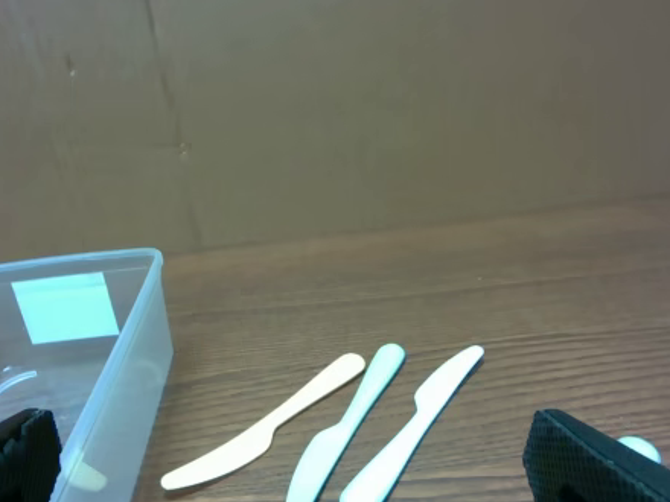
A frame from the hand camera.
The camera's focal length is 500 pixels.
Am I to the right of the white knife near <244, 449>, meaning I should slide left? yes
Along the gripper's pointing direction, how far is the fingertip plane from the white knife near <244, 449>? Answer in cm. 17.5 cm
